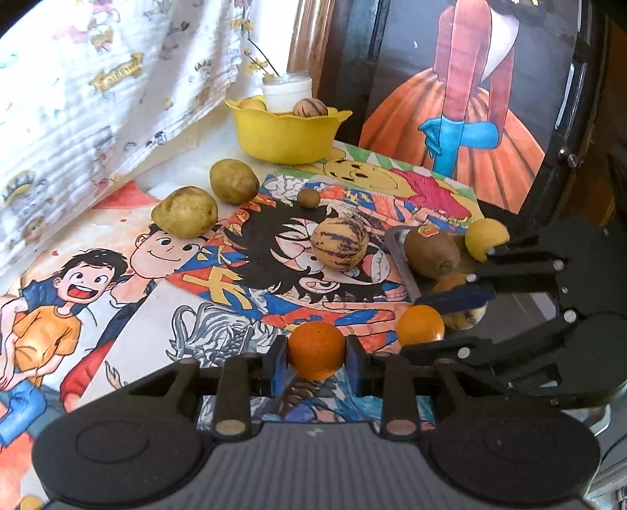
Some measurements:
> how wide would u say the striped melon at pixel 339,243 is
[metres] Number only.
0.052
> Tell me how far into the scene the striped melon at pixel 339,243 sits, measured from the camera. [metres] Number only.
0.246
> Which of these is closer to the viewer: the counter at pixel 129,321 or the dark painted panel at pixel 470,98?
counter
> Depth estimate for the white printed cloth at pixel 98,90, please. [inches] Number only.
6.4
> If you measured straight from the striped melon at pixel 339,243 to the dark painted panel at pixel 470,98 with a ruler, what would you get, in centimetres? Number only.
73.1
